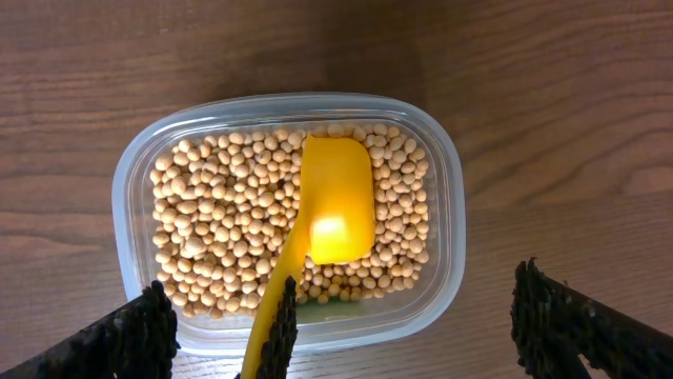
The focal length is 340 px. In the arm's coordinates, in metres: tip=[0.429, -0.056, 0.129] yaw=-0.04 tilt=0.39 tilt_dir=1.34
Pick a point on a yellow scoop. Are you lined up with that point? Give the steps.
Yellow scoop: at (332, 230)
Going straight down, the gripper lands at: (323, 257)
Offset right in the picture: about 0.003 m
Offset up in the picture: about 0.013 m
Picture right, in the arm's axes = (cos(yaw), sin(yaw)) = (cos(-0.04), sin(-0.04)) = (0.999, -0.040)
Picture up, in the arm's axes = (-sin(yaw), cos(yaw)) = (0.040, 0.999)
Move = offset right * picture right + offset up * picture up = 0.003 * (0.999, -0.040) + 0.013 * (0.040, 0.999) = (0.004, 0.013) m
New position = tip + move = (0.429, -0.056) + (0.004, 0.013) = (0.433, -0.043) m
Length of the move = sqrt(0.004^2 + 0.013^2) = 0.014 m
Lined up (within 0.02 m)? 0.014 < 0.02, so yes
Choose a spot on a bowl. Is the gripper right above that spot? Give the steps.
Bowl: at (340, 325)
Going straight down, the gripper lands at: (323, 257)
Offset right in the picture: about 0.008 m
Offset up in the picture: about -0.036 m
Picture right, in the arm's axes = (cos(yaw), sin(yaw)) = (cos(-0.04), sin(-0.04)) = (0.999, -0.040)
Picture up, in the arm's axes = (-sin(yaw), cos(yaw)) = (0.040, 0.999)
Move = offset right * picture right + offset up * picture up = 0.008 * (0.999, -0.040) + (-0.036) * (0.040, 0.999) = (0.007, -0.036) m
New position = tip + move = (0.429, -0.056) + (0.007, -0.036) = (0.436, -0.092) m
Length of the move = sqrt(0.007^2 + (-0.036)^2) = 0.037 m
Lined up (within 0.02 m)? 0.037 >= 0.02, so no
